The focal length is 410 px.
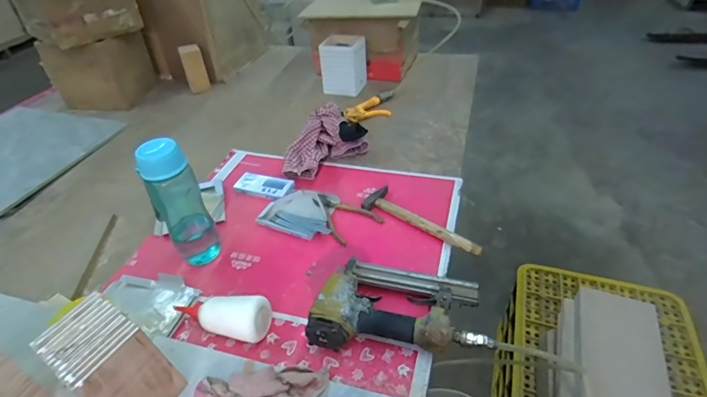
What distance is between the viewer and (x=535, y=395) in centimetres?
87.9

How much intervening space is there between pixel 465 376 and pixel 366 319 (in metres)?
1.000

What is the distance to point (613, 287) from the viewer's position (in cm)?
109.4

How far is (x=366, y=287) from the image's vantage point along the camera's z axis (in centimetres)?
64.2

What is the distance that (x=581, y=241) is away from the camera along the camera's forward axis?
1.672 m

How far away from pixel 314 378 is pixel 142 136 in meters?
0.884

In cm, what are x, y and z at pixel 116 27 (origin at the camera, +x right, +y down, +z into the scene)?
(-65.6, -47.4, 112.1)

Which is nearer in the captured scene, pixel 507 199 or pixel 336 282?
pixel 336 282

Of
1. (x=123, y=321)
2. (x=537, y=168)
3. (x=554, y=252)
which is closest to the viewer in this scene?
(x=123, y=321)

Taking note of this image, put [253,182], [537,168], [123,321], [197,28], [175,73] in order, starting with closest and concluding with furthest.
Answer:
[123,321], [253,182], [197,28], [175,73], [537,168]

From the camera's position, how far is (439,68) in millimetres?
1342

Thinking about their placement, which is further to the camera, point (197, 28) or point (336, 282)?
point (197, 28)

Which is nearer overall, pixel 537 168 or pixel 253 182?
pixel 253 182

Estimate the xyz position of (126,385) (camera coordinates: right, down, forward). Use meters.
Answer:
(-0.267, 0.219, 0.476)

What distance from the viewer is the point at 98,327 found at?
1.614 feet

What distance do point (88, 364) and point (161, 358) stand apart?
79 mm

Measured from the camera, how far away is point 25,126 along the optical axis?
43.79 inches

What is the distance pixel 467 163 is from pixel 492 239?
1.763 ft

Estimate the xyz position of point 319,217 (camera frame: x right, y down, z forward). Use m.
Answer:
(-0.066, 0.036, 0.795)

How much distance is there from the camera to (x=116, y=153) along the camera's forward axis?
1054 mm

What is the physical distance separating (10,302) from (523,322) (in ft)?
3.459

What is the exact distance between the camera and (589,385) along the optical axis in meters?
0.628

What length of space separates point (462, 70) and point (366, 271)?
3.166ft
